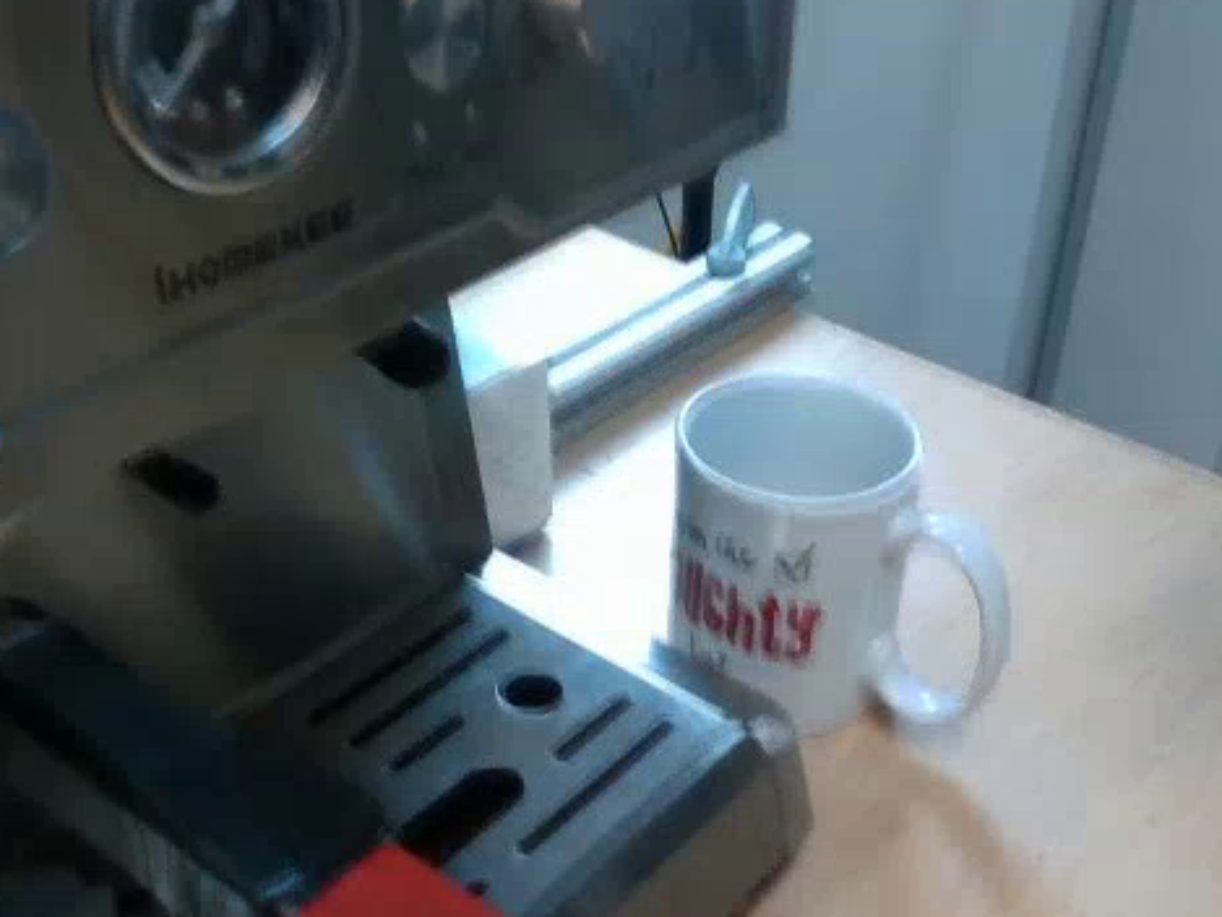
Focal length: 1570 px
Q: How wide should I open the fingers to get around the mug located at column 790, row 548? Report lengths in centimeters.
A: Looks like 10.4 cm.
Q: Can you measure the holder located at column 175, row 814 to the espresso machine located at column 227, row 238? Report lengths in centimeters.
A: approx 8.7 cm
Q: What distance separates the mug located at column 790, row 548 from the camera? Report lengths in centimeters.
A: About 48.6 cm.
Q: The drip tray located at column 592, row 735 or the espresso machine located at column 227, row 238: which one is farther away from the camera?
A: The drip tray is the farther one.
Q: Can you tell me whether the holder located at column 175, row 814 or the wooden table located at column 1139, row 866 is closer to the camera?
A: That would be the holder.
